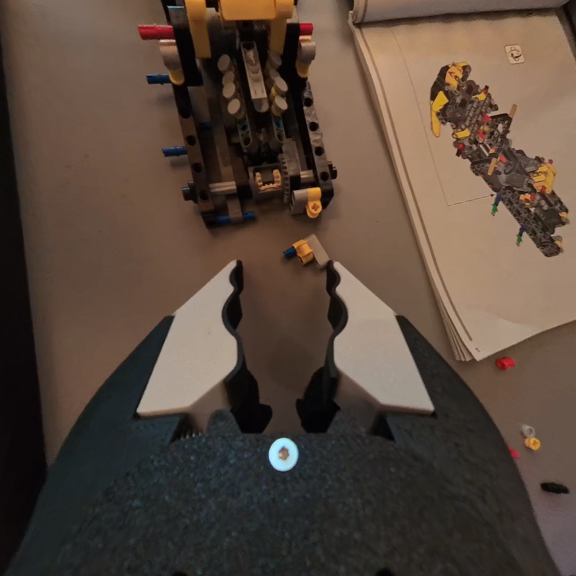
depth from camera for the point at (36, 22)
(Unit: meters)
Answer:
0.157 meters.
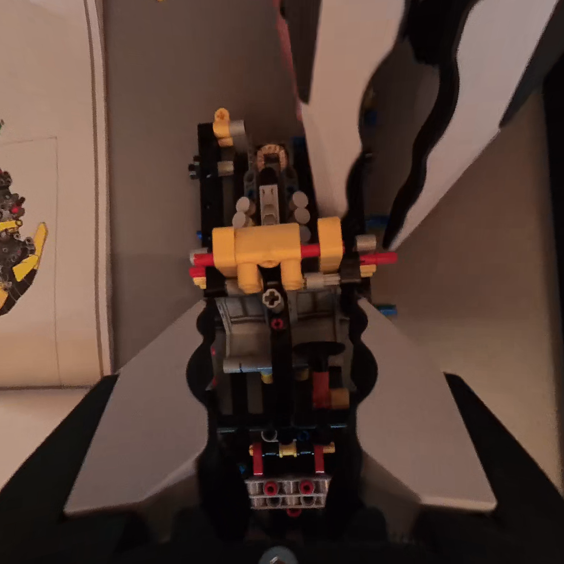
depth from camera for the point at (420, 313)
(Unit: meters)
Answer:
0.180 meters.
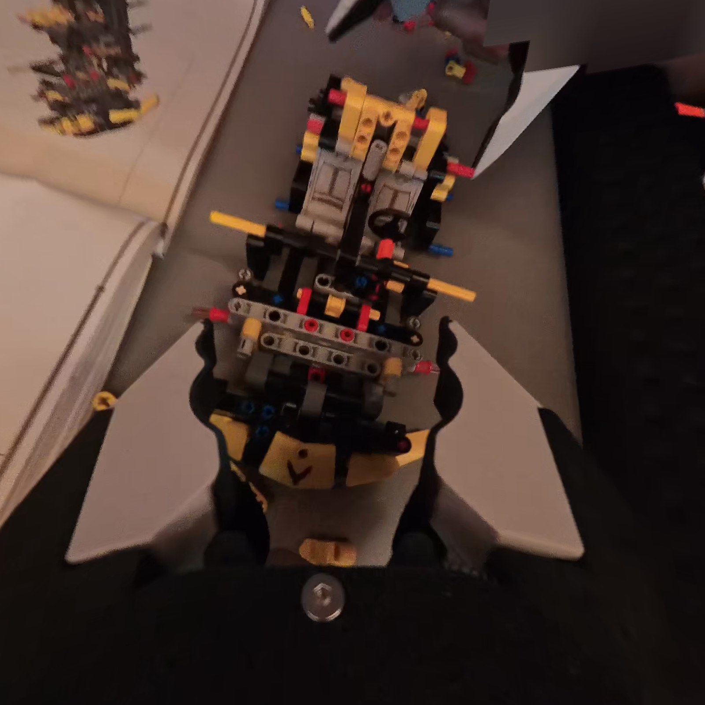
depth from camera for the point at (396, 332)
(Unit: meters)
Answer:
0.163 meters.
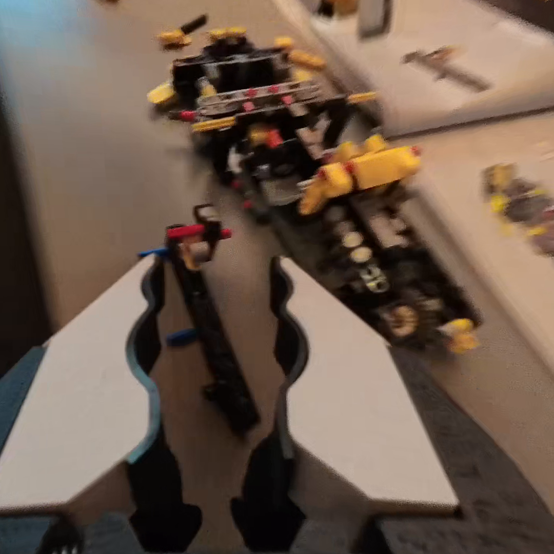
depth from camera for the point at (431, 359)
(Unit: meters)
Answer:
0.233 meters.
